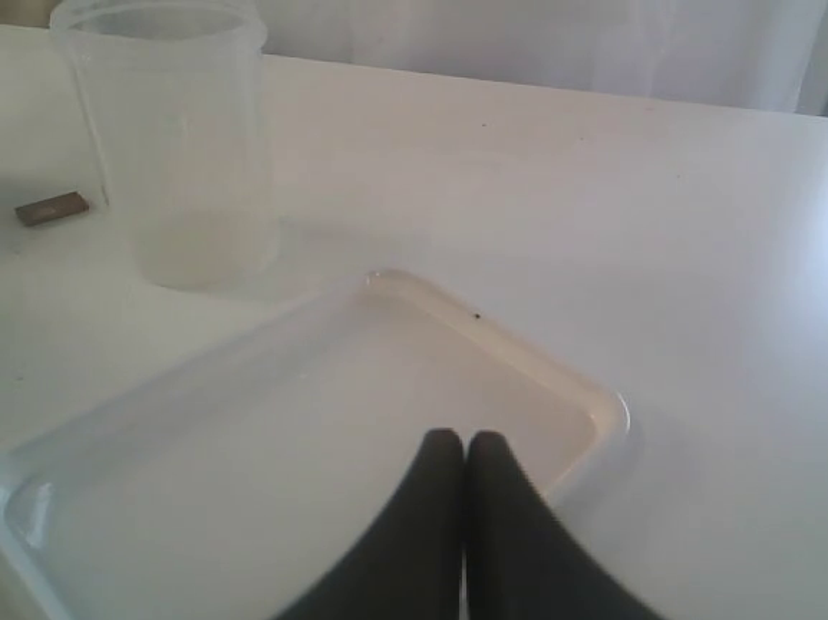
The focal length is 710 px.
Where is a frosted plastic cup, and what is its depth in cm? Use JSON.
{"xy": [167, 71], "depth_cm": 30.1}
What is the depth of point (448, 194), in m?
0.49
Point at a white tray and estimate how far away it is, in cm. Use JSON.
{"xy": [174, 515], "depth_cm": 26.6}
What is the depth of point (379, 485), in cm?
28.1
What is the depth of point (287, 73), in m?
0.68
